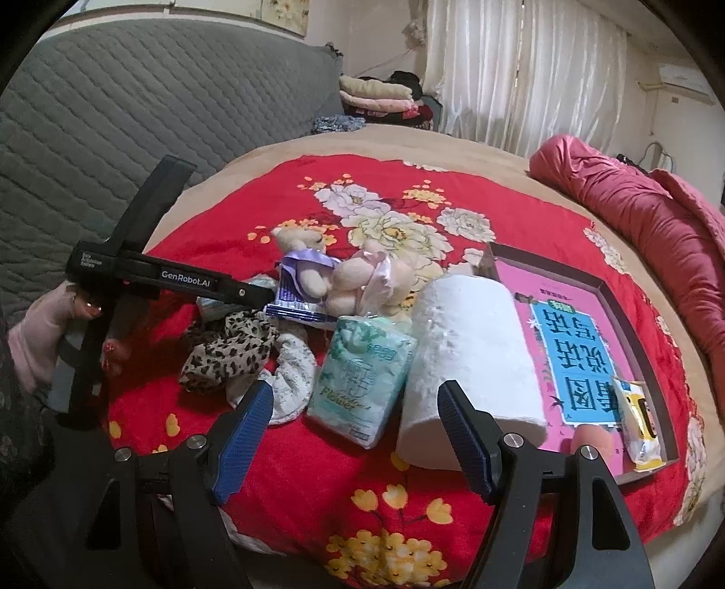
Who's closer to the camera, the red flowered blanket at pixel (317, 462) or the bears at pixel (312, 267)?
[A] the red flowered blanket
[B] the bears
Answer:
[A]
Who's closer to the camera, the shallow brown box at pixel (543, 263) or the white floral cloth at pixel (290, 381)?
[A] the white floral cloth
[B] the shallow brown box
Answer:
[A]
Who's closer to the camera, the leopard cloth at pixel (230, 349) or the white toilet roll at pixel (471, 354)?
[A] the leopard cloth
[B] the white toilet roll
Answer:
[B]
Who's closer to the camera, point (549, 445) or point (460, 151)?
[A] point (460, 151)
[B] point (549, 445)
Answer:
[B]
